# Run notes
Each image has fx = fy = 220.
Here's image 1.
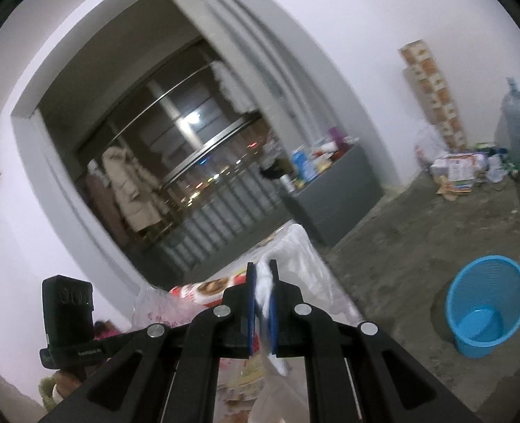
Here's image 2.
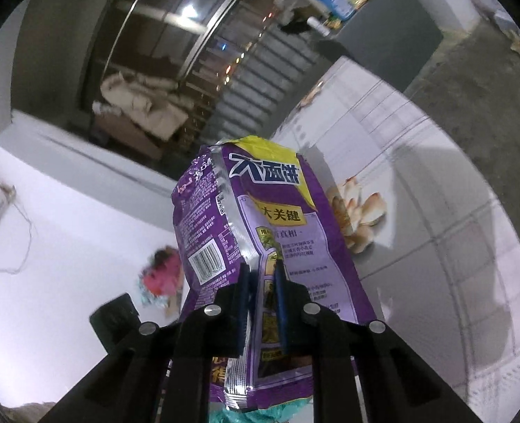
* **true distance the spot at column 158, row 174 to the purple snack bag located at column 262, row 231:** 147.5 cm
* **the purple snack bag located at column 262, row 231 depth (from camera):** 13.2 cm
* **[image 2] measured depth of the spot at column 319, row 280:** 13.0 cm
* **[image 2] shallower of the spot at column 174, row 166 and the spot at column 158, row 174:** the spot at column 158, row 174
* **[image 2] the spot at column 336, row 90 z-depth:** 27.0 cm
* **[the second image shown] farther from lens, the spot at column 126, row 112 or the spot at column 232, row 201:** the spot at column 126, row 112
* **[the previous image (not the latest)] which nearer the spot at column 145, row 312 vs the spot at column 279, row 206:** the spot at column 145, row 312
